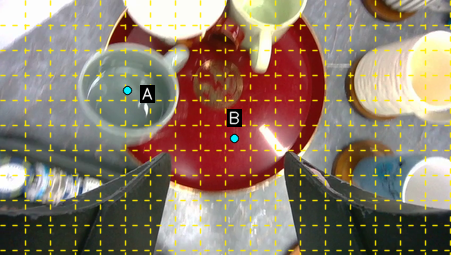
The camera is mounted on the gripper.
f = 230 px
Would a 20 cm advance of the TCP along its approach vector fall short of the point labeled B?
No.

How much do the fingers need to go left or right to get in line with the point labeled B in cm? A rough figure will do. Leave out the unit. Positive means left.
-1

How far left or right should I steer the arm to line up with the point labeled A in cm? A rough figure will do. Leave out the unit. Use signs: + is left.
12

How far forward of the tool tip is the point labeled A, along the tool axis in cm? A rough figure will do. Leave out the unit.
13

